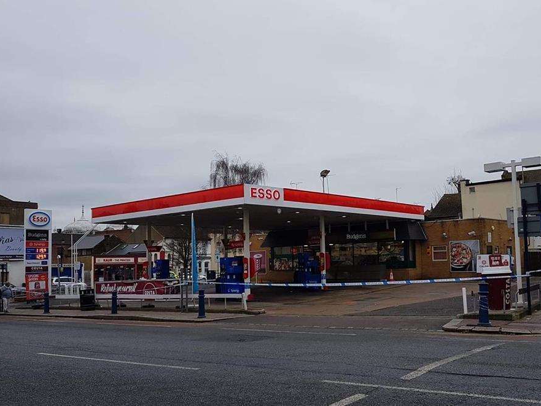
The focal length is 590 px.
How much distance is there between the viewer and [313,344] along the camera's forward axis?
1261 cm

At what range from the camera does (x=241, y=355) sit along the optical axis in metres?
11.2

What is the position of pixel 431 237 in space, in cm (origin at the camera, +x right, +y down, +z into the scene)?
(1055, 226, 3847)

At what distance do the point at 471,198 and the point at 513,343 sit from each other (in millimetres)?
41963

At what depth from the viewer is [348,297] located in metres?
28.1

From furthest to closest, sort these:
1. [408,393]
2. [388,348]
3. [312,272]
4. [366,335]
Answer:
[312,272] > [366,335] > [388,348] > [408,393]

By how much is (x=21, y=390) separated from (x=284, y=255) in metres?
37.2

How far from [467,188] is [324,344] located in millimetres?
42726

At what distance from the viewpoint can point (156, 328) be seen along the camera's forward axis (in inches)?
711

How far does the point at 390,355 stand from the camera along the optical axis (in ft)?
34.4

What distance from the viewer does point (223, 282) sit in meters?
27.9

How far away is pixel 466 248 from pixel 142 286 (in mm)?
20797

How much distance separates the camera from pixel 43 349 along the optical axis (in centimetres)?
1304

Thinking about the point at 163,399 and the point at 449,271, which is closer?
the point at 163,399

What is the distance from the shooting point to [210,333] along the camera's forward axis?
15.7m

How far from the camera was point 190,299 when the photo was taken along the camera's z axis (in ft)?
91.4

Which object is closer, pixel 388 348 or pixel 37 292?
pixel 388 348

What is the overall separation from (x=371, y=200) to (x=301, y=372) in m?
24.6

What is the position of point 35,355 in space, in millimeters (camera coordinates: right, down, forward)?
(-4787, 3108, 11997)

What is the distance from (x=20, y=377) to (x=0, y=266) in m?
41.3

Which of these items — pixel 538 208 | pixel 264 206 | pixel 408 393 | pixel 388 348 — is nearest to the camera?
pixel 408 393

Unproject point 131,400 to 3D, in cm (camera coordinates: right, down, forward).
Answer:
(-178, 253, 752)

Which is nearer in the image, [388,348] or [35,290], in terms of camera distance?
[388,348]
